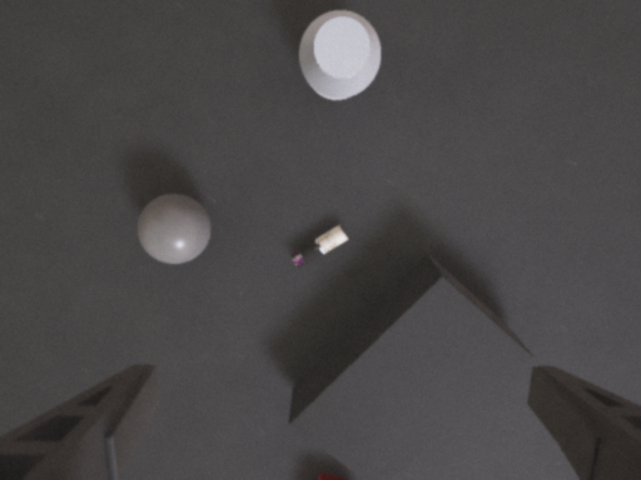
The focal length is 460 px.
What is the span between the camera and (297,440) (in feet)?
1.519

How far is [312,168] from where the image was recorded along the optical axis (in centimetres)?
38.5

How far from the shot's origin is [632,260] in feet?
1.328

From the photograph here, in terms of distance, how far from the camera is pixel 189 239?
1.153 ft

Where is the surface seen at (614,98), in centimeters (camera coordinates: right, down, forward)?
(23.6, -11.4, 36.6)

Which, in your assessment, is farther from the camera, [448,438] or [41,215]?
[448,438]

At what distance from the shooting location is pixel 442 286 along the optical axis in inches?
13.97

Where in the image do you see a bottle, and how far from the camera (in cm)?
[339, 54], 24.4 cm

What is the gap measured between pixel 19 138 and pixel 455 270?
39.0cm

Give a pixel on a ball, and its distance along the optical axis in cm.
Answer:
[174,229], 34.5 cm

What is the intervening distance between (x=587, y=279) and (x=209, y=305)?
344 millimetres

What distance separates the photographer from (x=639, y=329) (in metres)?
0.424

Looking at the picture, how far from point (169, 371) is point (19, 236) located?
182 mm

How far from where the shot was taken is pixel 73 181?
39.1 cm

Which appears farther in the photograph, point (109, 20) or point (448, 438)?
point (448, 438)

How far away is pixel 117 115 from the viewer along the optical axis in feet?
1.229

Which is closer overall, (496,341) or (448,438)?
(496,341)

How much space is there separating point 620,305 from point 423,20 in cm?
30.8

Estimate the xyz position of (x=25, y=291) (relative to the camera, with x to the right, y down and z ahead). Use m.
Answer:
(-0.271, 0.048, 0.420)

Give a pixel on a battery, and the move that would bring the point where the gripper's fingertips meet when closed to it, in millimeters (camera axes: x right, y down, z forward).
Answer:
(319,246), offset (-7, -31, 272)
